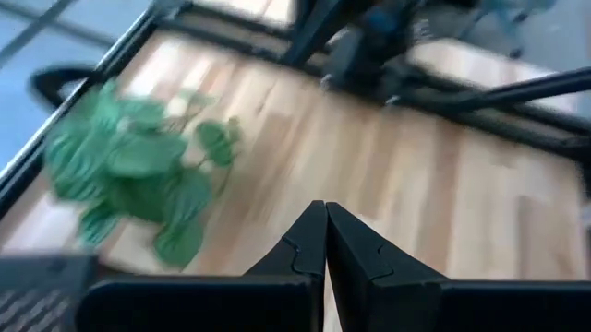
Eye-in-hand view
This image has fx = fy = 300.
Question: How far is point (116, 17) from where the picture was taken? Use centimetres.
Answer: 166.8 centimetres

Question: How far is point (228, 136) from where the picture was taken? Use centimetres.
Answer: 36.3 centimetres

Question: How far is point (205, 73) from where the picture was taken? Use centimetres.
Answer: 48.1 centimetres

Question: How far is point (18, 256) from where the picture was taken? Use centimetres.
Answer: 22.1 centimetres

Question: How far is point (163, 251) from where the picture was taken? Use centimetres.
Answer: 29.6 centimetres

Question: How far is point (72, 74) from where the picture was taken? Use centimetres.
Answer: 41.7 centimetres

